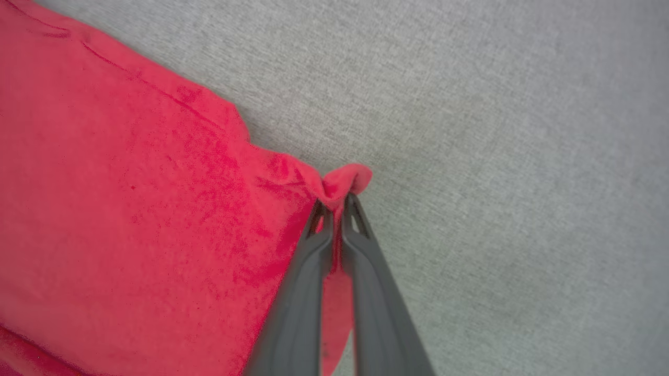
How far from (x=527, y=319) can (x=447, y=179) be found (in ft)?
0.307

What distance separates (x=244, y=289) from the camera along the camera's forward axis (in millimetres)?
131

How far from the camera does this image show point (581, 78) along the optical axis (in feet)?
0.456

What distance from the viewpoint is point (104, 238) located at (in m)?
0.128

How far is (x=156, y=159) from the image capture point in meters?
0.126

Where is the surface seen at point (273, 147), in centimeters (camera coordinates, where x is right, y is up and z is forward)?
(-3.0, 1.9, 12.8)

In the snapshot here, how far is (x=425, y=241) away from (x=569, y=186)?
0.088 meters

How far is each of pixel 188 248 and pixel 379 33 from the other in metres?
0.147

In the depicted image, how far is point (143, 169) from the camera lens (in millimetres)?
126

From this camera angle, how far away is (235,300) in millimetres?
131

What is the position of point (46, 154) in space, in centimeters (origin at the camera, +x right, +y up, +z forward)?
(-14.7, 1.6, 12.4)

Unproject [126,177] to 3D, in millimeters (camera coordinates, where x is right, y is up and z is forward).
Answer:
(-104, 4, 126)

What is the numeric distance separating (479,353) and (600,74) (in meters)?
0.175

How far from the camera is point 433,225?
134mm

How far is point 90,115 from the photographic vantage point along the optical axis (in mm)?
124

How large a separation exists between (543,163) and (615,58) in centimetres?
8.2

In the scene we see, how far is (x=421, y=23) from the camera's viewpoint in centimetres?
13.3

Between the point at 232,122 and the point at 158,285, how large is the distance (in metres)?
0.093
